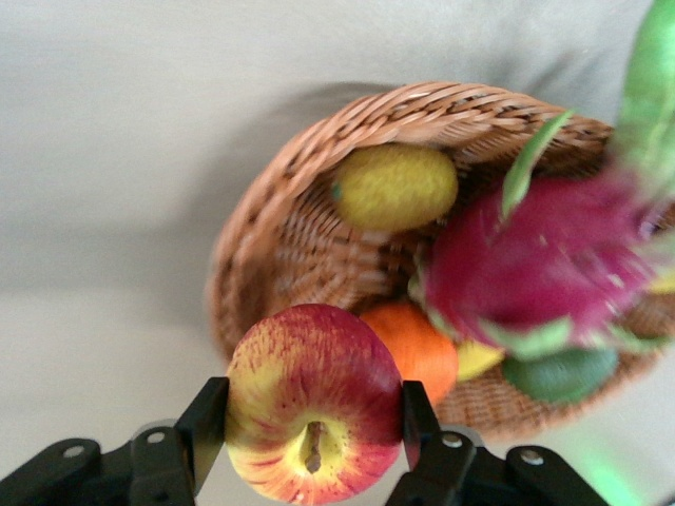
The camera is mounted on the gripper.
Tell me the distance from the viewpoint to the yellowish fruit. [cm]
~20.0cm.
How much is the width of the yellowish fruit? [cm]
~4.7cm.
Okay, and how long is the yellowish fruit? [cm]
~6.6cm.
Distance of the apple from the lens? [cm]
~13.4cm.
